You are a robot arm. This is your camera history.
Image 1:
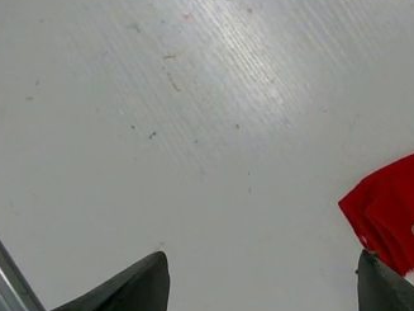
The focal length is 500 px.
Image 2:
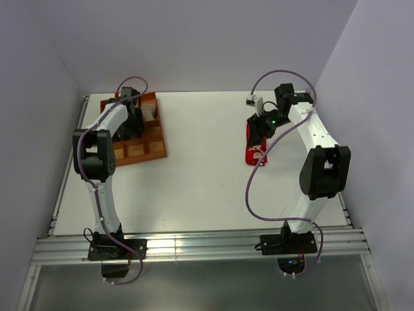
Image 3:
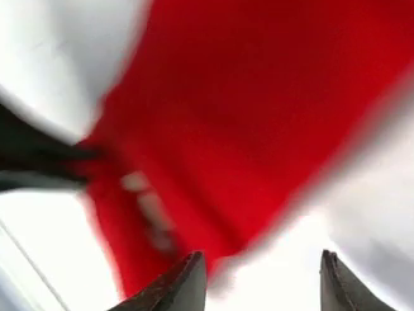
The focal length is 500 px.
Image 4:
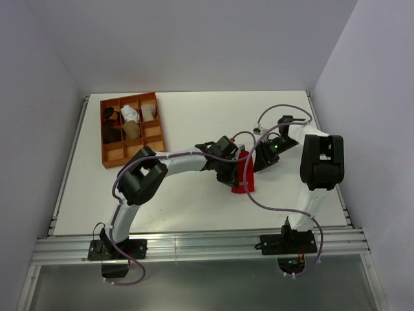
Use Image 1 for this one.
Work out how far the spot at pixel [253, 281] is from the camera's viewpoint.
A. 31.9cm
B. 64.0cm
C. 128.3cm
A.
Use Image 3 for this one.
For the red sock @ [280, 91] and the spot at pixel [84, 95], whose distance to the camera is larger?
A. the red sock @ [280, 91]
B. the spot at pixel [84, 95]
B.
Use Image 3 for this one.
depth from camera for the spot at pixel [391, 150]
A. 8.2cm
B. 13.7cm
B.
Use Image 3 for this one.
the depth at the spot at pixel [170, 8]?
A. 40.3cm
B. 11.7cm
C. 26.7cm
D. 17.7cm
D.
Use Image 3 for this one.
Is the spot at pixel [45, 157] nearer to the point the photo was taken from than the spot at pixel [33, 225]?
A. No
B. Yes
B.
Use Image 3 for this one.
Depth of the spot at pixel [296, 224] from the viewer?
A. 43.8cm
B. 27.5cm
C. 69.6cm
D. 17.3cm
D.
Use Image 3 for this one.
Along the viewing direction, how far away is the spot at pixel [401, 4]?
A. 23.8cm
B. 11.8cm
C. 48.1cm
B.
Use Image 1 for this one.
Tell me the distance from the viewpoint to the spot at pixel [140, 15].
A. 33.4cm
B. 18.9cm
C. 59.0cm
A.
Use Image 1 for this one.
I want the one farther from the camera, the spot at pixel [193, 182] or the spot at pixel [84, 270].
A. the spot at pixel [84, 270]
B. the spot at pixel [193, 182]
A.
